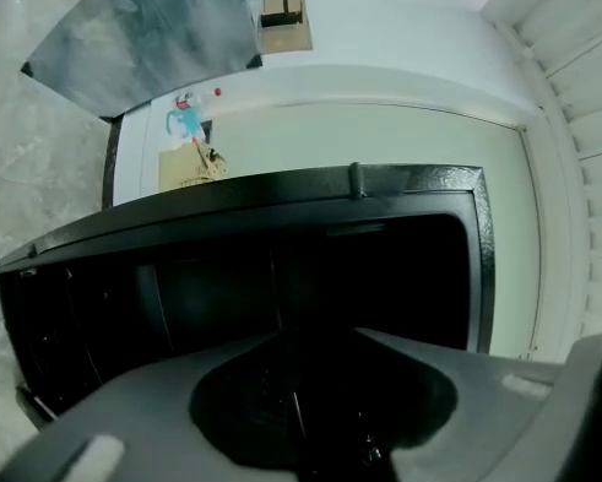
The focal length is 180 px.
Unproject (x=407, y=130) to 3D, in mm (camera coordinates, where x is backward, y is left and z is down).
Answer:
(-709, -498, -527)

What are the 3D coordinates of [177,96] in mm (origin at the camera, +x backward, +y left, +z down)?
(-569, 523, -581)

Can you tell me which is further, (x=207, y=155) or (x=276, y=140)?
(x=276, y=140)

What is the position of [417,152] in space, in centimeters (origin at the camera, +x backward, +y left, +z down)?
(-70.6, -53.4, -41.2)

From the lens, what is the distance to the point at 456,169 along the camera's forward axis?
99mm

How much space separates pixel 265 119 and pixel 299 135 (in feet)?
0.599

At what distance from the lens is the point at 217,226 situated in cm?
10.5

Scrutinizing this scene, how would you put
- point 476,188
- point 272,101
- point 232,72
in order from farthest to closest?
point 272,101, point 232,72, point 476,188

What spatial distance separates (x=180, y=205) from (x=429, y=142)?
101.9 centimetres

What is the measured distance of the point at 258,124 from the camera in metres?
0.746

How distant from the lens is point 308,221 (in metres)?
0.102

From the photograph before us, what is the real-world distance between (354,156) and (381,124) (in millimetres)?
228

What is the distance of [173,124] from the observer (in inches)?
24.24

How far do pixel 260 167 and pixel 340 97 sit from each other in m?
0.497

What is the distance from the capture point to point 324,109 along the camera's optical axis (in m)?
0.733

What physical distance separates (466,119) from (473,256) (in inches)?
47.72

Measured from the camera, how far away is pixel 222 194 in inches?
4.04

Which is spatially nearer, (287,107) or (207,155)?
(207,155)

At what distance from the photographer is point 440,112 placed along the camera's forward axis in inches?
27.34

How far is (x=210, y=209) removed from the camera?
10.3cm

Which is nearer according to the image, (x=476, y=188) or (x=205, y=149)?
(x=476, y=188)

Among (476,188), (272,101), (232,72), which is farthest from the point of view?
(272,101)

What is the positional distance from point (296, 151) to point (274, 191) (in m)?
0.726
